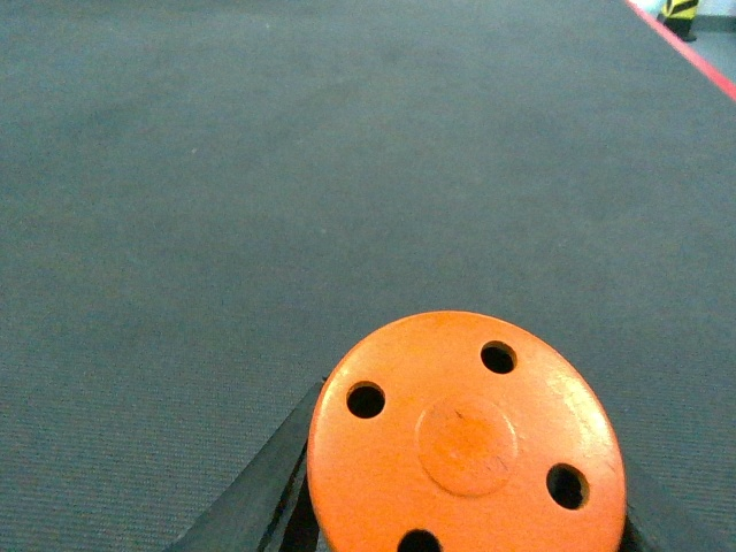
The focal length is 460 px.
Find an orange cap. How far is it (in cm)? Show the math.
Pixel: (461, 439)
Endpoints: (311, 431), (612, 431)
Size in pixels = 612 - 311 = 301 px
Physical size ≈ 4.5 cm
Distance from the camera = focal length * physical size / size in pixels = 460 * 4.5 / 301 = 6.9 cm
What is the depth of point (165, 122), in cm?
47.8
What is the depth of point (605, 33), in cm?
74.8
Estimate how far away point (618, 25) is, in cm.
78.1
